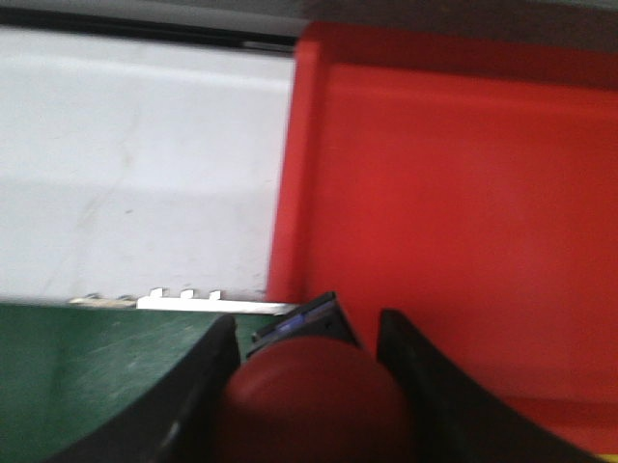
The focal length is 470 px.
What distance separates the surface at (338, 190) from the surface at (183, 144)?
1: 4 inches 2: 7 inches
1
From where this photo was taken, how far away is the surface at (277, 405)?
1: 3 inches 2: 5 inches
1
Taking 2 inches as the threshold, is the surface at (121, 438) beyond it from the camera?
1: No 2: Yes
2
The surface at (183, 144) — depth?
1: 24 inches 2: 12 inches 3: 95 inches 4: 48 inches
2
